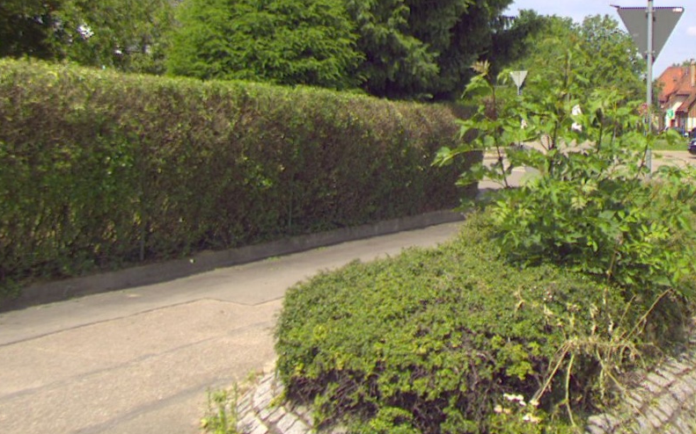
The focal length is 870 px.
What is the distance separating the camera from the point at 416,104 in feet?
36.1

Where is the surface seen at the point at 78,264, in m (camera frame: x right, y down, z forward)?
(-2.04, 0.34, 6.85)

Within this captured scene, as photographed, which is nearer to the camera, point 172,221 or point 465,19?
point 172,221

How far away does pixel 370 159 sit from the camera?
33.8 feet

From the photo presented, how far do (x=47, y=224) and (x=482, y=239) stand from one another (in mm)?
3353

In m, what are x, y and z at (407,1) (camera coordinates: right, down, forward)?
(0.81, -2.81, 11.60)

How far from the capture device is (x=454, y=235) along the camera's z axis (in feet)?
16.6

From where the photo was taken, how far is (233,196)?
8.44 meters

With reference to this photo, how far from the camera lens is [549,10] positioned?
1288 centimetres

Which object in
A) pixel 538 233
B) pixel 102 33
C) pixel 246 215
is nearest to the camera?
pixel 538 233

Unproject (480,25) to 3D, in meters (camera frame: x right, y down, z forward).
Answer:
(1.89, -2.63, 12.14)

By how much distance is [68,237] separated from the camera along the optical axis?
23.0 feet

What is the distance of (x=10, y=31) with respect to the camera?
2044 centimetres

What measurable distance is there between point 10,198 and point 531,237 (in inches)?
145

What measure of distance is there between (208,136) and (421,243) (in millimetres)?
3582

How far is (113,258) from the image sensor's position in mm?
7185

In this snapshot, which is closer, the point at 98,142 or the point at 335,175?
the point at 98,142

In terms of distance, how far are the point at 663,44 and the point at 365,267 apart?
207 inches

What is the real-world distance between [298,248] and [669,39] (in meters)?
5.51

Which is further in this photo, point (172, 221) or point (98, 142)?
point (172, 221)

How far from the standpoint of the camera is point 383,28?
1086 centimetres

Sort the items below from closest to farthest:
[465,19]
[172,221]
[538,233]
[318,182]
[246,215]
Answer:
1. [538,233]
2. [172,221]
3. [246,215]
4. [318,182]
5. [465,19]

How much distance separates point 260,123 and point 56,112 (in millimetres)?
2362
